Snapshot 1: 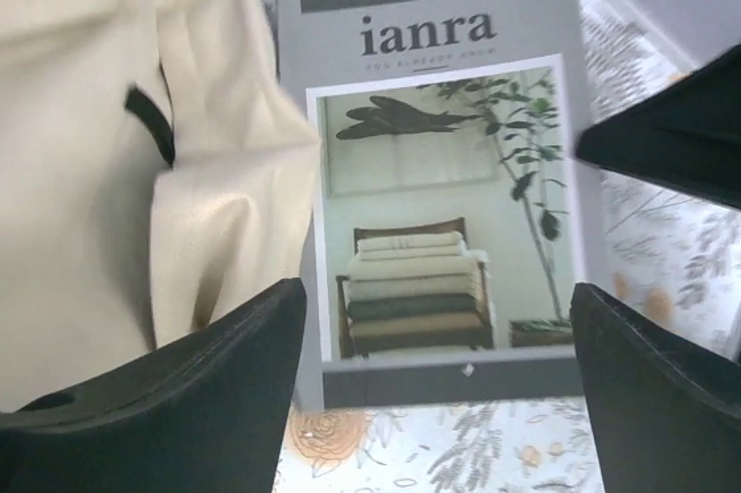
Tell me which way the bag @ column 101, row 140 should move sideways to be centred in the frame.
Right
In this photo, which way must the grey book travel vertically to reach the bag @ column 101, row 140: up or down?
Down
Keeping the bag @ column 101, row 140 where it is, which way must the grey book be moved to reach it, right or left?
Left
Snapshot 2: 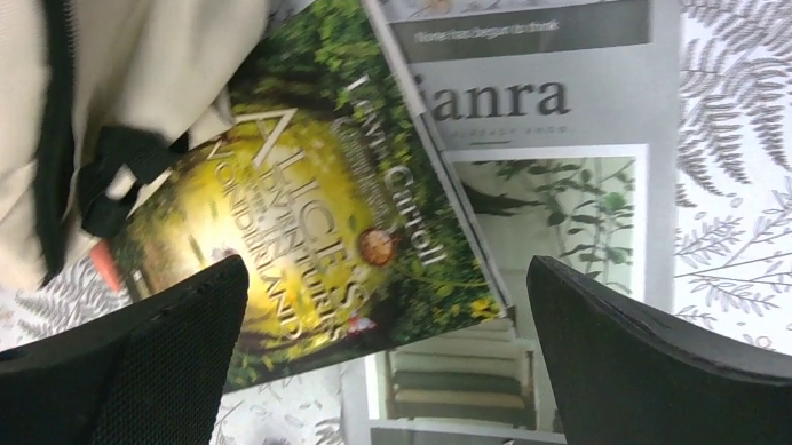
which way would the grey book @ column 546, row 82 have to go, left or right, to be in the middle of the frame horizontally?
Left
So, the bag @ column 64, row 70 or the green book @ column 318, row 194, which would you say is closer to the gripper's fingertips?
The green book
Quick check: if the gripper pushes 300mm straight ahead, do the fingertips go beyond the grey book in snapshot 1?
Yes
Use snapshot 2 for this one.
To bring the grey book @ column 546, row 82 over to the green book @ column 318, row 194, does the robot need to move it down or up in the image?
Down
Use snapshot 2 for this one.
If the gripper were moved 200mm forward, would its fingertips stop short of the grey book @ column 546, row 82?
No
